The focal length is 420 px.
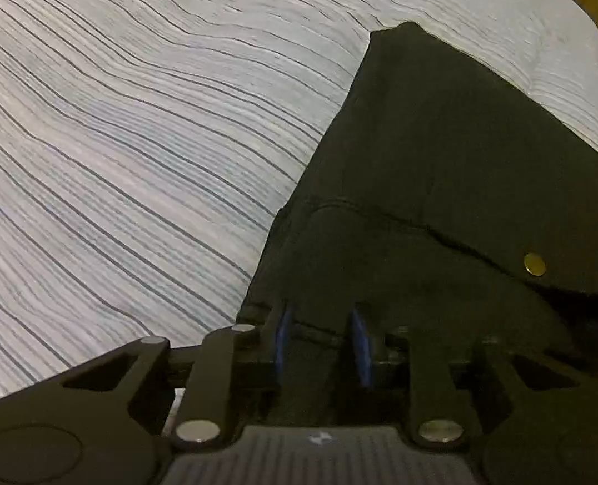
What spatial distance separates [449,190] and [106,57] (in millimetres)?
286

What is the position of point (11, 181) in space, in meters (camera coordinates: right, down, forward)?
(-0.194, -0.037, 0.228)

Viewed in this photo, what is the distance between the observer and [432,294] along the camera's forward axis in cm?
17.7

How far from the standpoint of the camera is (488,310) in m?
0.180

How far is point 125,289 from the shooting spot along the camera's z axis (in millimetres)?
206

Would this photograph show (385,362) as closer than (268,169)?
Yes

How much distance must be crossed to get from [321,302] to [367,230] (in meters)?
0.043

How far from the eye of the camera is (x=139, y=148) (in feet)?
0.851

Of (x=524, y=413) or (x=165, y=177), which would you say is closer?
(x=524, y=413)

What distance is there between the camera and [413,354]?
0.302 feet

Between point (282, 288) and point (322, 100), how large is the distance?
191mm

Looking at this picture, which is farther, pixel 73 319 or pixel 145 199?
pixel 145 199

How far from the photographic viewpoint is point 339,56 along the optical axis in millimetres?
344

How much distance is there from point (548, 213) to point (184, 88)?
10.58 inches

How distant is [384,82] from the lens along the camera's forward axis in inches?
9.47

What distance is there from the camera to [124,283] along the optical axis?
0.209 metres

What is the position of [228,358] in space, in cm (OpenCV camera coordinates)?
(-1.6, 2.6, 9.1)

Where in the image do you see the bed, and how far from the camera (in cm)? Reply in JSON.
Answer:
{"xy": [106, 108], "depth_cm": 27.2}
